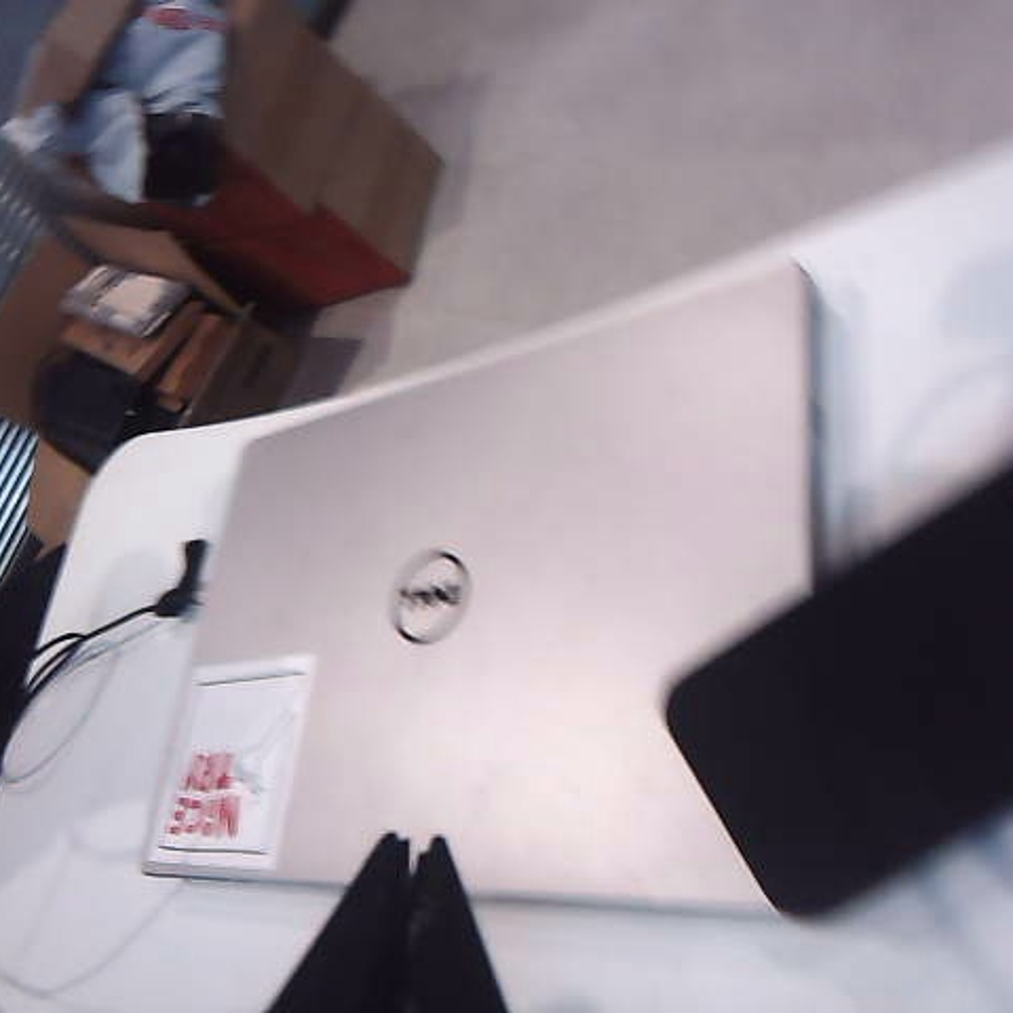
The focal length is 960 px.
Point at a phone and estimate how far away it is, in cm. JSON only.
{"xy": [952, 670], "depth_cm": 26.1}
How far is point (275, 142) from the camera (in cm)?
156.0
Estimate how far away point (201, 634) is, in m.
0.49
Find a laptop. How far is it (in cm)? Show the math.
Position in the image: (503, 547)
Opposite edges: (486, 896), (517, 342)
Span in pixels = √((517 − 486)² + (896 − 342)²) = 555 px
True span ≈ 23.0 cm
Distance = focal length × true span / span in pixels = 960 × 23.0 / 555 = 39.8 cm
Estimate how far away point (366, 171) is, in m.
1.72
